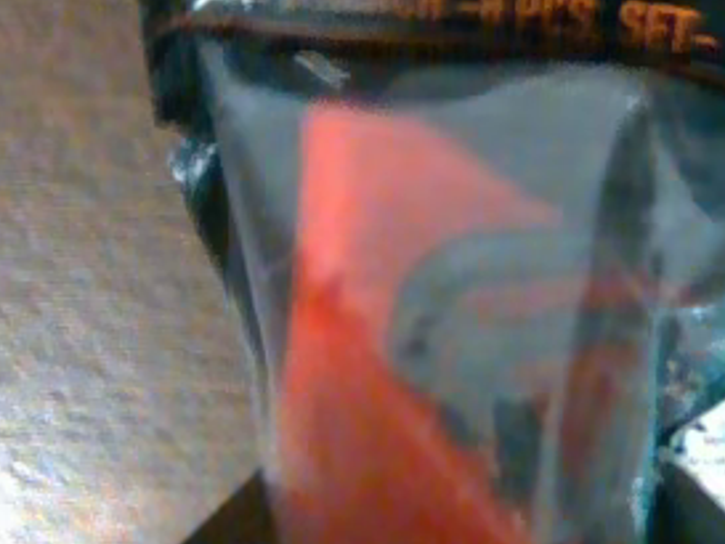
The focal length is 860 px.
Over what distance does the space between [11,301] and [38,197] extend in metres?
0.013

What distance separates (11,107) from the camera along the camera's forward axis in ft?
0.298

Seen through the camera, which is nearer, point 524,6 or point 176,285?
point 524,6

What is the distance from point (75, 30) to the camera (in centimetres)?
8.7

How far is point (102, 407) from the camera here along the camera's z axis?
0.103m

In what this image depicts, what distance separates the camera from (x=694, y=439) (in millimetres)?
94

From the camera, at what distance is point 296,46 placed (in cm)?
7.9

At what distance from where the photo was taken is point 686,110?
0.074 m

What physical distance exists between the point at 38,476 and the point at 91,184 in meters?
0.038

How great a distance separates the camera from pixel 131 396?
0.336ft

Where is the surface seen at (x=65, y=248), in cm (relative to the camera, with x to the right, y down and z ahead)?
(-3.1, -0.3, 9.6)

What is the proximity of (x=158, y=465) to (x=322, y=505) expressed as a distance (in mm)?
34

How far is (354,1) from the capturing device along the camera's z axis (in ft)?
0.254

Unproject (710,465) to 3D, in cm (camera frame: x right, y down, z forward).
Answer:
(3.9, 2.2, 9.5)

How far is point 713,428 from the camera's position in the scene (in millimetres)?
93

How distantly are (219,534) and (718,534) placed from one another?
0.141ft

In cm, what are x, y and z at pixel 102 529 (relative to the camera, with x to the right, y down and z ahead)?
(-3.0, 3.0, 11.0)

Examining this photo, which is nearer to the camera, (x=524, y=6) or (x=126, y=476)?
(x=524, y=6)

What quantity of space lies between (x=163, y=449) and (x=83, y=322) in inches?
0.69
